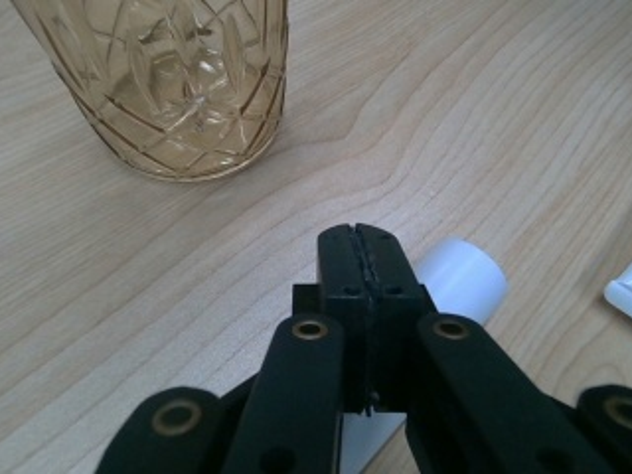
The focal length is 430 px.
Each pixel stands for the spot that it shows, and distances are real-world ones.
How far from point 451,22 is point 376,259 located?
164mm

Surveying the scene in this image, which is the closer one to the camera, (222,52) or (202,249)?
(222,52)

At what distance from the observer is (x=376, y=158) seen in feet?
0.532

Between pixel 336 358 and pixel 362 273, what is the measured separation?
2.4 cm

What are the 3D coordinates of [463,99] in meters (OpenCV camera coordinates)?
(0.061, -0.057, 0.179)

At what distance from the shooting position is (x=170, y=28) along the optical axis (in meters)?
0.100

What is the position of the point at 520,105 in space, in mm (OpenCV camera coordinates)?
(86, -55, 180)

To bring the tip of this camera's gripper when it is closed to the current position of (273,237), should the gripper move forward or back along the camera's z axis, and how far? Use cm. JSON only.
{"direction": "forward", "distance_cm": 3.0}

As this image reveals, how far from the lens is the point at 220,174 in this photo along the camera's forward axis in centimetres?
15.2

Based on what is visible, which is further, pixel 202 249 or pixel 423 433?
pixel 202 249

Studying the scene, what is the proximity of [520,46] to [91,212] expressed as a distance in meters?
0.195

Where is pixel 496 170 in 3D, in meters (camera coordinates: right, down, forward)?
(0.069, -0.025, 0.164)

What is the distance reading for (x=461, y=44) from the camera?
19.6 cm

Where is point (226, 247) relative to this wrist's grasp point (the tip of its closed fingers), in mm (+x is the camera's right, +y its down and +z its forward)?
(-37, -4, 28)

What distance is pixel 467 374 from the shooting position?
0.061 metres

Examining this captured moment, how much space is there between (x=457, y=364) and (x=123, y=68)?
4.14 inches

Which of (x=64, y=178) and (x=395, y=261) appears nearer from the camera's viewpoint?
(x=395, y=261)

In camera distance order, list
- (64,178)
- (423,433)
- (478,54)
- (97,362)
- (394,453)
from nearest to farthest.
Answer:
(423,433), (394,453), (97,362), (64,178), (478,54)

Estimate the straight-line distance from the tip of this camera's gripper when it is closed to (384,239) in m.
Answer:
0.020

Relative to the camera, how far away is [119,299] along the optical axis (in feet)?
0.429

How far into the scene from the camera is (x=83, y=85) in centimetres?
11.9

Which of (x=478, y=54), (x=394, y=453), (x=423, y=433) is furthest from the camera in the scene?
(x=478, y=54)

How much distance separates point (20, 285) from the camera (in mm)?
130

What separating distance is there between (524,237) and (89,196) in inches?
5.98

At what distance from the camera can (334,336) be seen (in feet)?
0.228

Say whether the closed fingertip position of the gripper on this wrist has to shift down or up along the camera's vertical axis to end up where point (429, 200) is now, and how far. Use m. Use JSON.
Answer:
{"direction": "up", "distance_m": 0.021}

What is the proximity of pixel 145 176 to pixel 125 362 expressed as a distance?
65 millimetres
